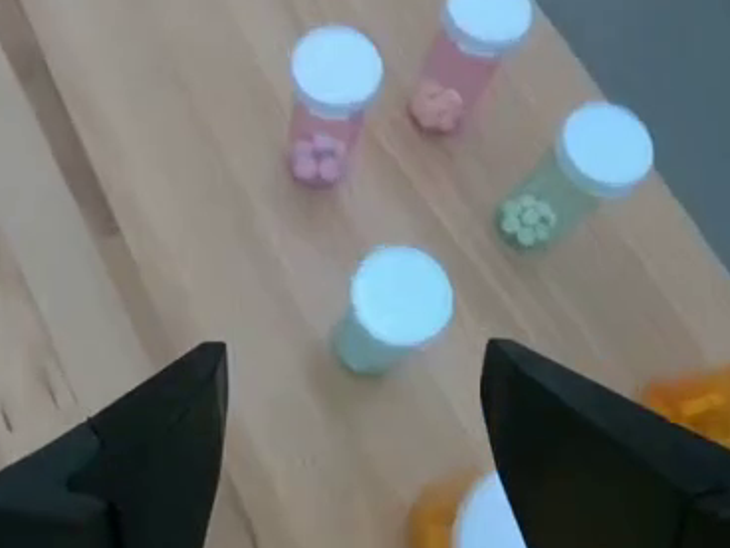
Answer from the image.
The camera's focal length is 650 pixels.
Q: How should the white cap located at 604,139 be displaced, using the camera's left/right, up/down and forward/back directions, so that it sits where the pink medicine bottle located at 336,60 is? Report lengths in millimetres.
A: 76 left, 23 up and 2 forward
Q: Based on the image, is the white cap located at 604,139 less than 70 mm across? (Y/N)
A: Y
